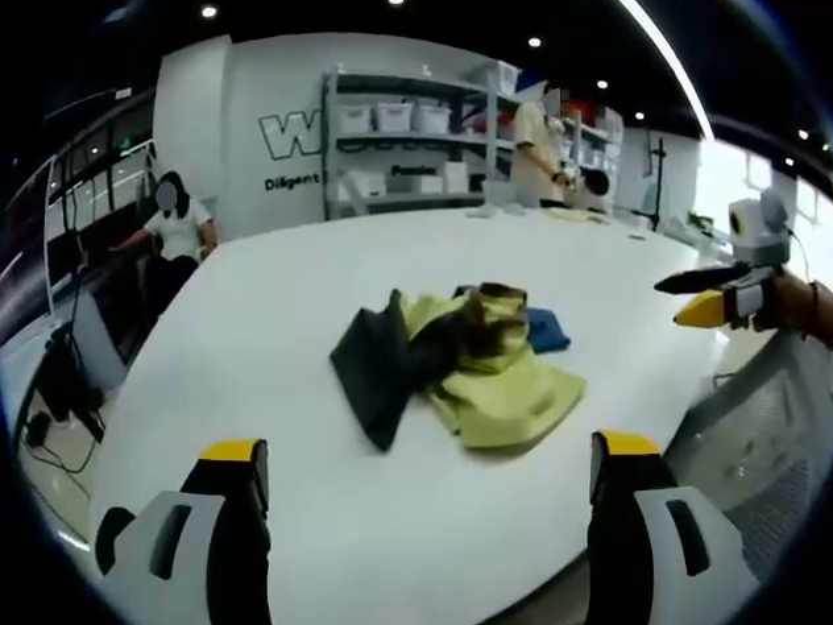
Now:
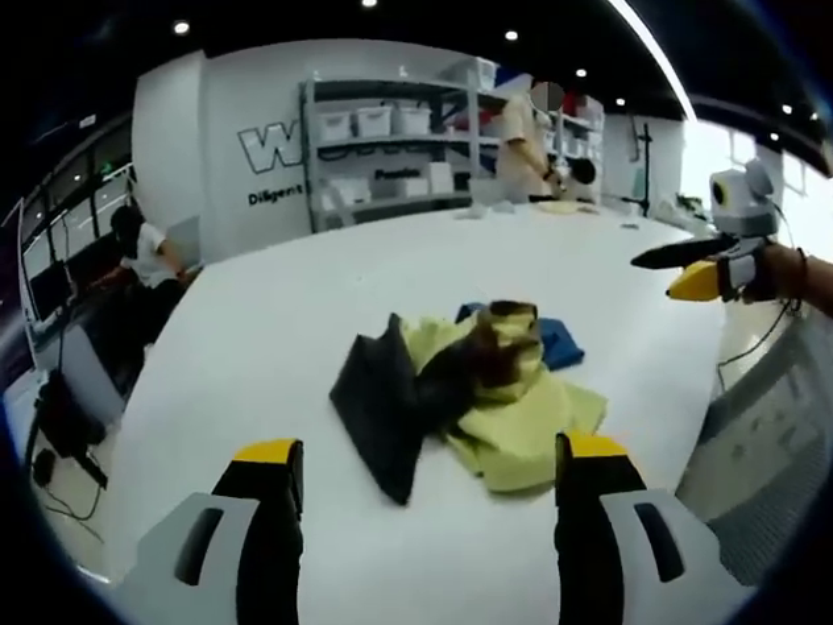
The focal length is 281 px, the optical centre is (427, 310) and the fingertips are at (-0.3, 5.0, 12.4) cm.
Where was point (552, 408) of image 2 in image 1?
[532, 382]
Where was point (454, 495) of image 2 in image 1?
[432, 447]
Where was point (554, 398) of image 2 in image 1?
[534, 374]
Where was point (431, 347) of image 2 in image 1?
[424, 317]
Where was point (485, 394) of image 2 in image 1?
[470, 364]
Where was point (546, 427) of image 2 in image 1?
[524, 397]
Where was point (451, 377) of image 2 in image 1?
[440, 345]
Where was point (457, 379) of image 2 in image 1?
[444, 344]
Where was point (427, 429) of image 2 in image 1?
[413, 388]
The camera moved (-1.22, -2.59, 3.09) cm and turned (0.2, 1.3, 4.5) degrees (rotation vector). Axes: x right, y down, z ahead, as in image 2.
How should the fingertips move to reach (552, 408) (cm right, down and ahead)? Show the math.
In image 1: (532, 382)
Lens distortion: too large to triangulate
Estimated depth ≈ 22.2 cm
Right of the camera ≈ 11.2 cm
Down from the camera ≈ 8.7 cm
From the fingertips = (right, down, depth) - fingertips = (11.2, 8.7, 22.2) - (-0.3, 5.0, 12.4) = (11.5, 3.7, 9.8) cm
Between the fingers? no
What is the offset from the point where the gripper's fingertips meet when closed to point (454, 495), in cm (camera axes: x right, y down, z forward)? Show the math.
In image 1: (432, 447)
Lens distortion: too large to triangulate
Estimated depth ≈ 17.7 cm
Right of the camera ≈ 2.0 cm
Down from the camera ≈ 13.8 cm
From the fingertips = (right, down, depth) - fingertips = (2.0, 13.8, 17.7) - (-0.3, 5.0, 12.4) = (2.3, 8.8, 5.3) cm
Between the fingers? no
